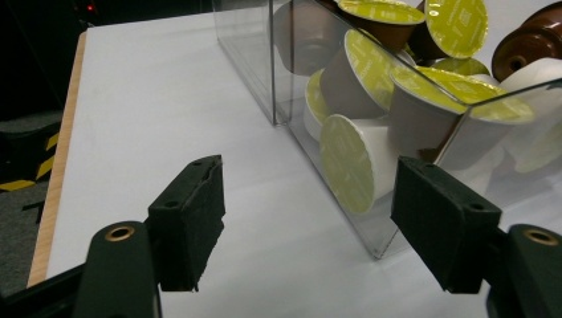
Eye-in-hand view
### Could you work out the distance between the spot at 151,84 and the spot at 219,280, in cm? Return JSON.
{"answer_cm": 26.5}

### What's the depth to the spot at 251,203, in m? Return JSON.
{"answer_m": 0.243}

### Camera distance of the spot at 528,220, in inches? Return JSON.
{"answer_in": 9.1}

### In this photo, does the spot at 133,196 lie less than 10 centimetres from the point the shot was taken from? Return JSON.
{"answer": false}

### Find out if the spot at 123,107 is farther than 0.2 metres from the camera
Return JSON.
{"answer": true}

